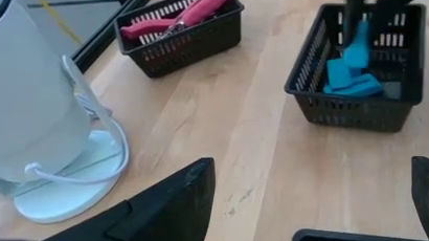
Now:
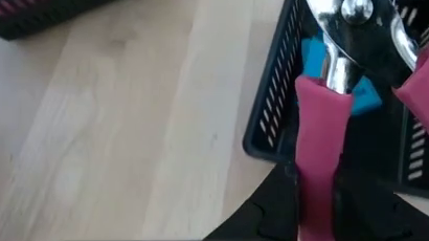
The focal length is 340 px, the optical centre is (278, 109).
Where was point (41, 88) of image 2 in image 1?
[165, 100]
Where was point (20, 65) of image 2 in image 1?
[154, 90]
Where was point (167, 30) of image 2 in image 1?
[242, 67]
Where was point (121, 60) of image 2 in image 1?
[213, 83]
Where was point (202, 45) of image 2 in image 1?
[263, 72]
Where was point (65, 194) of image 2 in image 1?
[175, 149]
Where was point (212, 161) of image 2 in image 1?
[268, 128]
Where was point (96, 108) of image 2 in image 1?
[197, 107]
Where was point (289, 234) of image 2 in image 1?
on the gripper
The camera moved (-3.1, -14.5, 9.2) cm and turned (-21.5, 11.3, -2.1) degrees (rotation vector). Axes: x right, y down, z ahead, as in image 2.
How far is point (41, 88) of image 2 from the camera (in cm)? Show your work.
In image 1: (165, 100)
Lens distortion: small
With the camera's turn undone = (165, 100) rotated by (21.5, -11.3, 2.1) degrees = (71, -50)
Shift in y = -50 - 88 = -138 px
Pixels from centre = -50 - 109 = -159 px
Depth = (focal length · move down - pixels from centre · move ahead) / shift = (340 · (-14.5) - (-159) · 9.2) / (-138) = (-4930 - (-1462.8)) / (-138) = -3467.2 / (-138) = 25.1 cm
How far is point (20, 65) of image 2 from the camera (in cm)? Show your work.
In image 1: (154, 90)
Lens distortion: too large to triangulate
Estimated depth ≈ 25.7 cm
